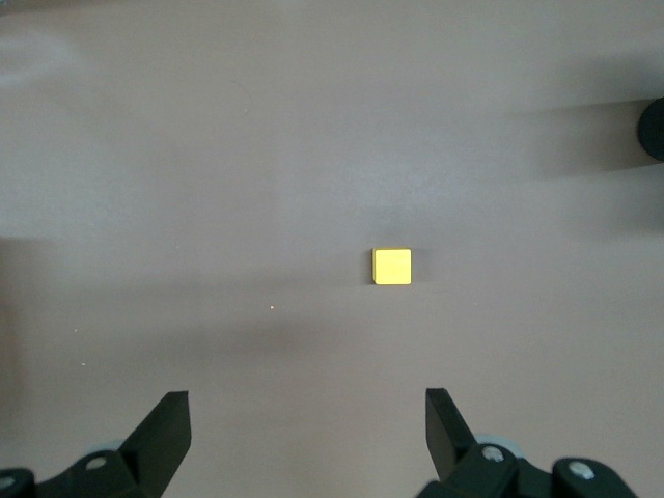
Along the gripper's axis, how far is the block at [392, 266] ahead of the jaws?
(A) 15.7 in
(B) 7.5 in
(A) 15.7 in

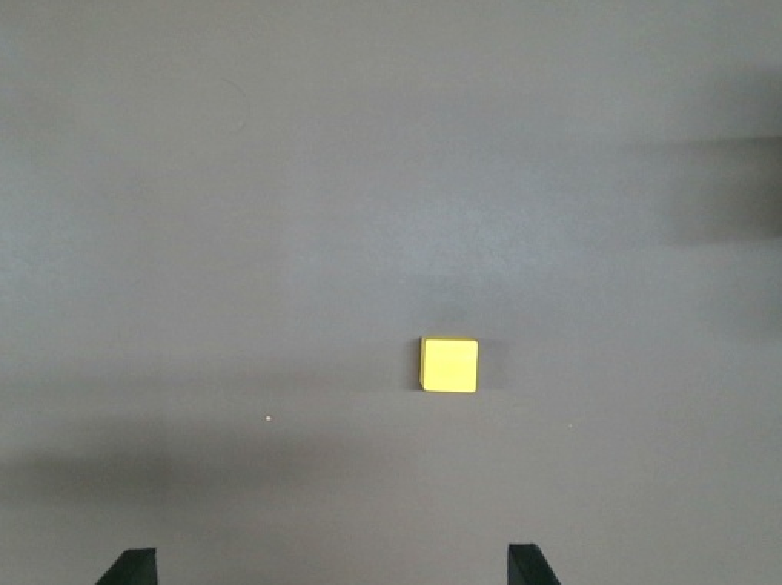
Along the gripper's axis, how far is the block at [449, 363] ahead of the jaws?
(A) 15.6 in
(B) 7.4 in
(A) 15.6 in

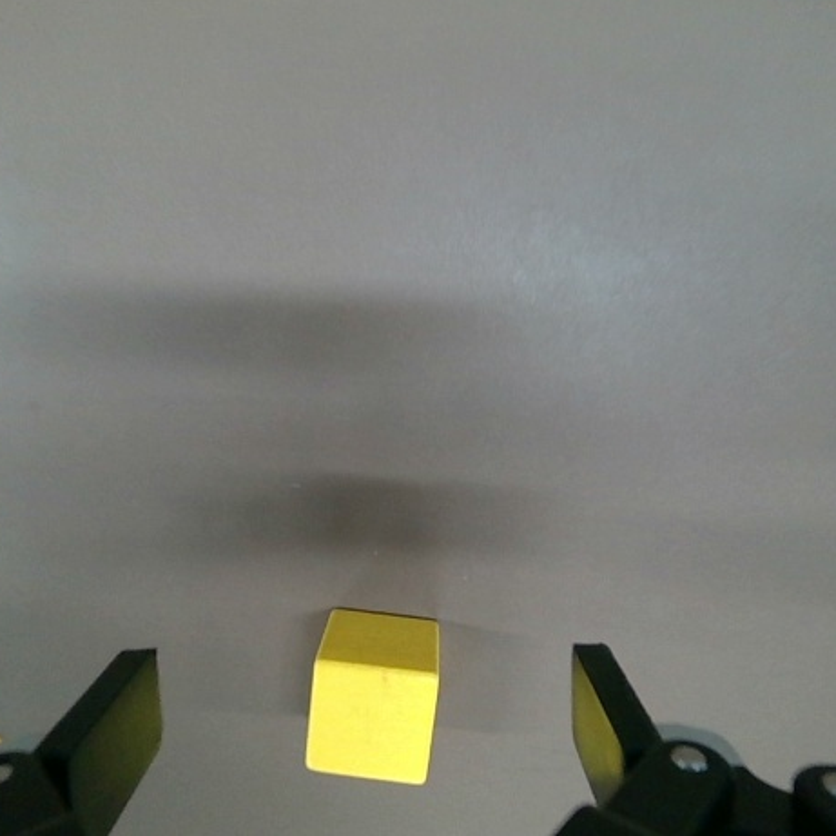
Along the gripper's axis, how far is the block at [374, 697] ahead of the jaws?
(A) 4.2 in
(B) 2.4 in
(A) 4.2 in

